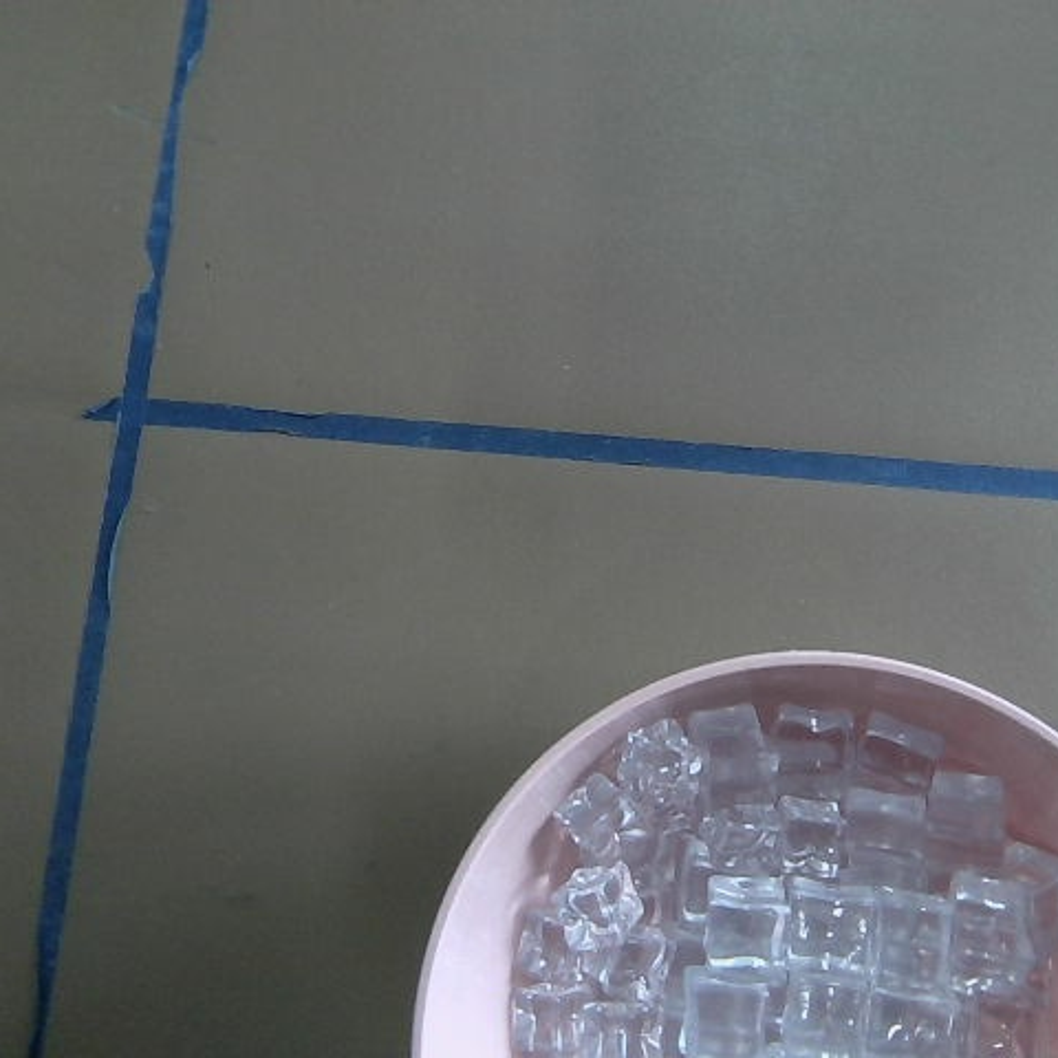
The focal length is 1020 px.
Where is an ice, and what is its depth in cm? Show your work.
Location: (748, 909)
Edges: (746, 878), (746, 966)
Size in pixels = 966 − 878 = 88 px
Physical size ≈ 2.5 cm
Depth = focal length × physical size ÷ size in pixels = 1020 × 2.5 ÷ 88 = 29.0 cm
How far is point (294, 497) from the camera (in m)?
0.377
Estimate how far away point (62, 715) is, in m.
0.375
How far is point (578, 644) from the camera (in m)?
0.362
